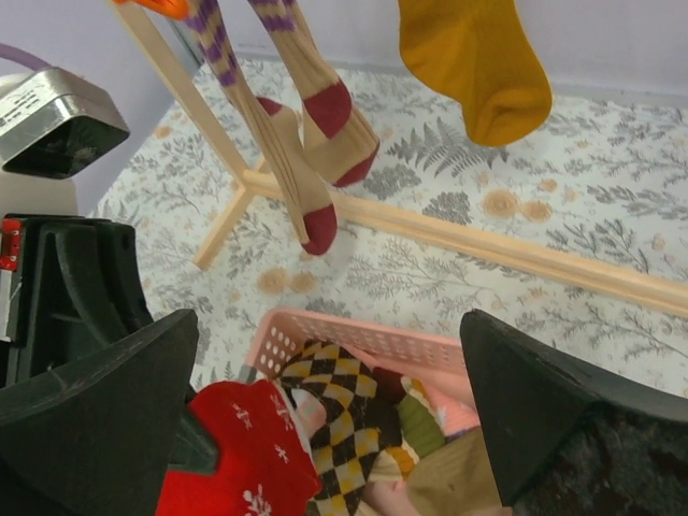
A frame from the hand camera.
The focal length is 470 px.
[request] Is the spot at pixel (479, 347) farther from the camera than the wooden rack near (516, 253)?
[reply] Nope
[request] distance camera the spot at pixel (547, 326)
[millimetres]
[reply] 467
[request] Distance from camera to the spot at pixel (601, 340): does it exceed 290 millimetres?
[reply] Yep
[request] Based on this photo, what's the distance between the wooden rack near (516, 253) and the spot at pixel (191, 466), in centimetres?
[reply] 38
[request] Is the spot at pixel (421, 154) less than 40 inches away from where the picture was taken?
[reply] Yep
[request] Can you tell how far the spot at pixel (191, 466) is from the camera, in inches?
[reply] 8
